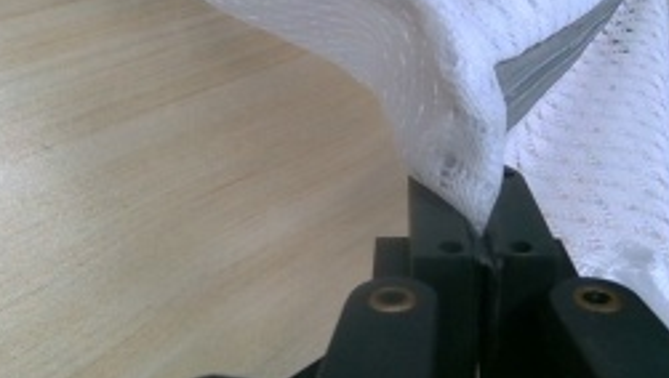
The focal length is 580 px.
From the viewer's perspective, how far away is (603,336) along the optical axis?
0.06m

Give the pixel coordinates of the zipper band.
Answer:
[553,67]

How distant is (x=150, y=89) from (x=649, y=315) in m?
0.13

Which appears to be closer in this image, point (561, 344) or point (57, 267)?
point (561, 344)

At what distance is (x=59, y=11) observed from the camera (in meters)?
0.15

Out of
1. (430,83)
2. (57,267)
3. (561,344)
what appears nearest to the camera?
(561,344)

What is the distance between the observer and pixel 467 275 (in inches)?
3.10

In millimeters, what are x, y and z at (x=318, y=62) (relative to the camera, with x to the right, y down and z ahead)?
(-5, -40, 184)

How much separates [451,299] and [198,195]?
89 millimetres

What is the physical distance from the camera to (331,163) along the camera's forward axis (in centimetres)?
17.6

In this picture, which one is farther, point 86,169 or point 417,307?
point 86,169

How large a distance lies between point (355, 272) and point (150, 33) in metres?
0.09

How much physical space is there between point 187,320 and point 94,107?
0.181ft

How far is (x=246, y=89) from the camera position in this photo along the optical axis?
168 mm

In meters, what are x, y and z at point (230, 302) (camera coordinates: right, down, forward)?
(-0.025, 0.028, 0.149)

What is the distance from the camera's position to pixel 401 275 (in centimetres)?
8.5

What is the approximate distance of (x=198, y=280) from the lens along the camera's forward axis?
146 millimetres

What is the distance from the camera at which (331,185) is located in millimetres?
175
